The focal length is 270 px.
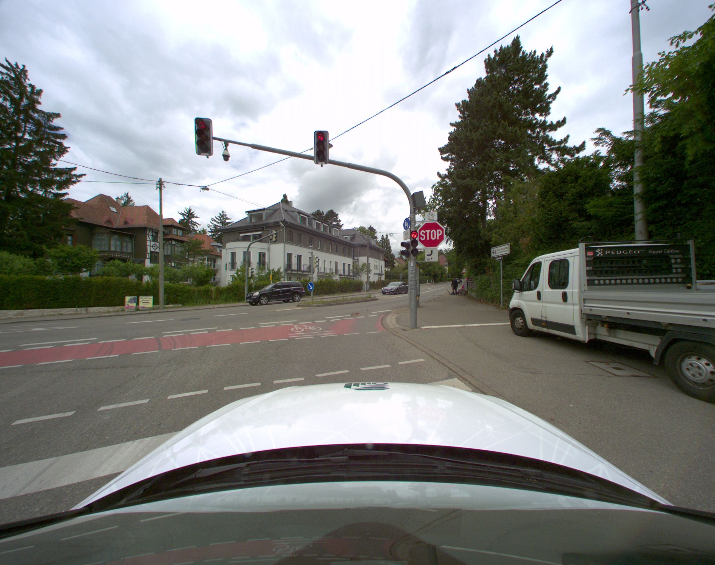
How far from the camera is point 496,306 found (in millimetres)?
14063

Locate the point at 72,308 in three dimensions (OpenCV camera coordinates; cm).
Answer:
(-2061, 190, 1903)

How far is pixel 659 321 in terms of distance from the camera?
145 inches

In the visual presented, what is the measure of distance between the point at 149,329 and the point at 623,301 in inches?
507

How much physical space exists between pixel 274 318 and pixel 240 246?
1071 inches

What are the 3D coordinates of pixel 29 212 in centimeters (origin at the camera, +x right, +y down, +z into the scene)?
(-3260, -659, 2623)

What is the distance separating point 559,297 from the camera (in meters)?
5.72

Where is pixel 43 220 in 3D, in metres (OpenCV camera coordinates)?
(-33.73, -6.25, 28.26)

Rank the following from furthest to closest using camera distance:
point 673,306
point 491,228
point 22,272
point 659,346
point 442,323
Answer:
point 22,272 → point 491,228 → point 442,323 → point 659,346 → point 673,306

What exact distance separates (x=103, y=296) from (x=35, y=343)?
15926 millimetres

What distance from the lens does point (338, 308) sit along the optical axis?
51.8ft

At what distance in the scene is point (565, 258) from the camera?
550 centimetres

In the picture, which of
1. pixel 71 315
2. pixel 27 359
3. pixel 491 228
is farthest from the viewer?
pixel 71 315

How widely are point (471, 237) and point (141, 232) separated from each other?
4835 centimetres

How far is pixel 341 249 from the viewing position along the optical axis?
165 ft

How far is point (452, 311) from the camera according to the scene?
12.8 metres

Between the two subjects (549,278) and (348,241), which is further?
(348,241)

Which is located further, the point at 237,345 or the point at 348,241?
the point at 348,241

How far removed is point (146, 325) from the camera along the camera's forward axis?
1049cm

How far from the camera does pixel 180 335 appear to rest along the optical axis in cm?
818

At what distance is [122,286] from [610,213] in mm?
28459

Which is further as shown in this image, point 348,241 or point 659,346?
point 348,241

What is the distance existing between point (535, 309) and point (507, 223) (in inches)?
370
